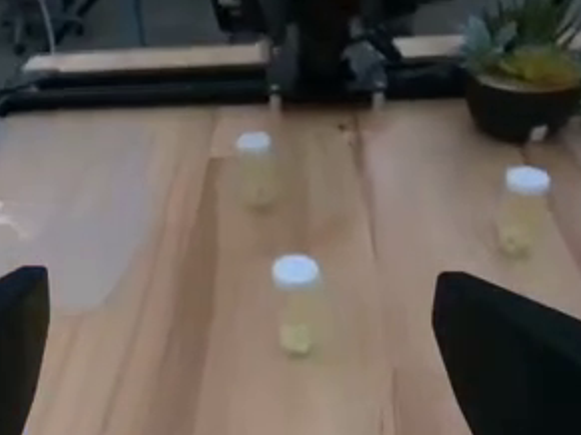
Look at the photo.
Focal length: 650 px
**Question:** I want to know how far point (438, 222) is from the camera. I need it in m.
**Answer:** About 0.517 m

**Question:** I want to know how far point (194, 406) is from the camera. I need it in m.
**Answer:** About 0.371 m

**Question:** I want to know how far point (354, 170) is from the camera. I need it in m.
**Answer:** About 0.586 m

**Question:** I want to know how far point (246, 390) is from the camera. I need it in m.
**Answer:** About 0.381 m

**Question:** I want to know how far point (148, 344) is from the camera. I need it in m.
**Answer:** About 0.411 m

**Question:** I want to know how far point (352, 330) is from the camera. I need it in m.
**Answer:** About 0.423 m

